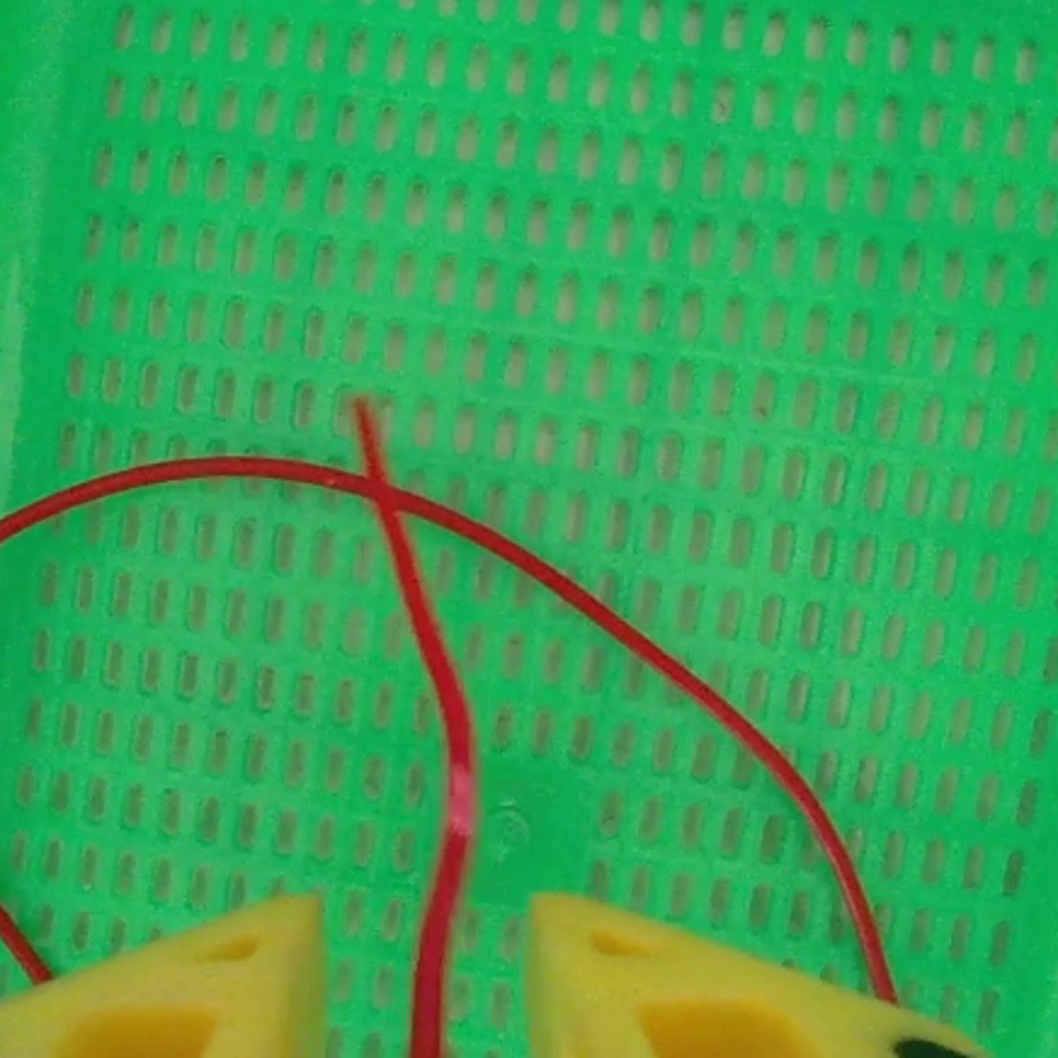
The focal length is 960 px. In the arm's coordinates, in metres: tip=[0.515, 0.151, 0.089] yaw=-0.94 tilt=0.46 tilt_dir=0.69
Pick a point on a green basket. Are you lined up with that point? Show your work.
Green basket: pixel (785, 309)
Spot straight below the gripper: (434, 798)
Gap right in the picture ~ 0.057 m
Gap up in the picture ~ 0.078 m
Picture right, in the arm's axes = (cos(yaw), sin(yaw)) = (cos(-0.94), sin(-0.94)) = (0.590, -0.808)
Picture up, in the arm's axes = (-sin(yaw), cos(yaw)) = (0.808, 0.590)
Move = gap right * picture right + gap up * picture up = 0.057 * (0.590, -0.808) + 0.078 * (0.808, 0.590) = (0.097, 0.000) m
New position = tip + move = (0.515, 0.151) + (0.097, 0.000) = (0.612, 0.151) m
Distance to move = sqrt(0.097**2 + 0.000**2) = 0.097 m
Lined up (within 0.02 m)? 0.097 >= 0.02, so no
